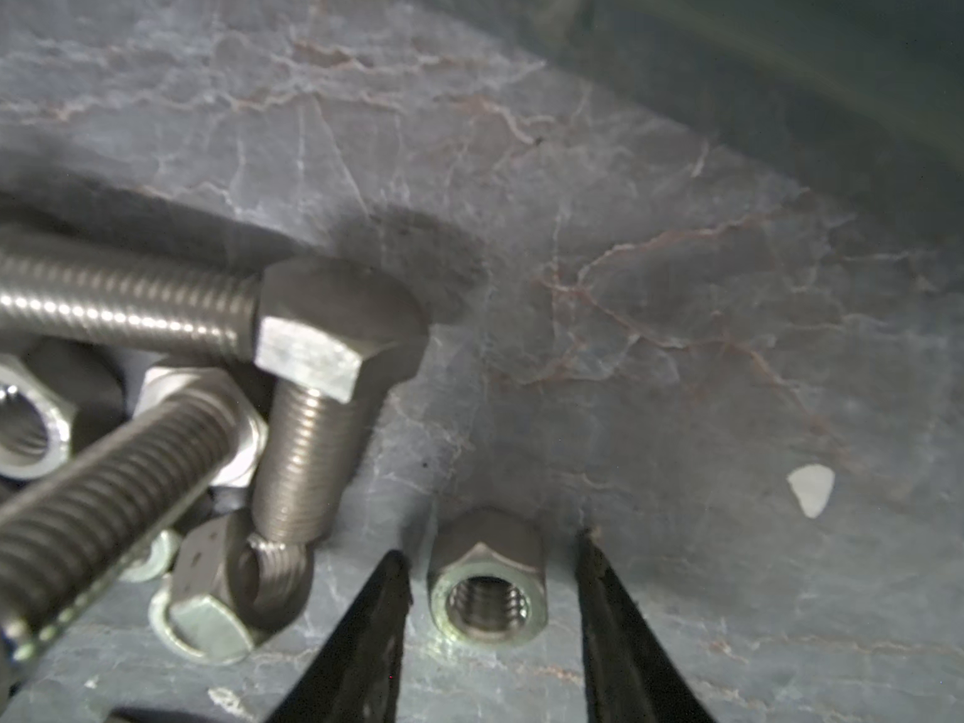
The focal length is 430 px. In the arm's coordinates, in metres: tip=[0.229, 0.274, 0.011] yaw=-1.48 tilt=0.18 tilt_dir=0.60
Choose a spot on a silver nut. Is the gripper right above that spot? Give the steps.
Silver nut: pixel (488, 602)
Spot straight below the gripper: (485, 566)
Offset right in the picture ≈ 0.000 m
Offset up in the picture ≈ -0.007 m
Picture right, in the arm's axes = (cos(yaw), sin(yaw)) = (cos(-1.48), sin(-1.48)) = (0.091, -0.996)
Picture up, in the arm's axes = (-sin(yaw), cos(yaw)) = (0.996, 0.091)
Move = offset right × picture right + offset up × picture up = 0.000 × (0.091, -0.996) + (-0.007) × (0.996, 0.091) = (-0.007, -0.001) m
Target = tip + move = (0.229, 0.274) + (-0.007, -0.001) = (0.222, 0.273) m
Distance to move = √((-0.007)² + (-0.001)²) = 0.007 m
Lined up (within 0.02 m)? 0.007 < 0.02, so yes
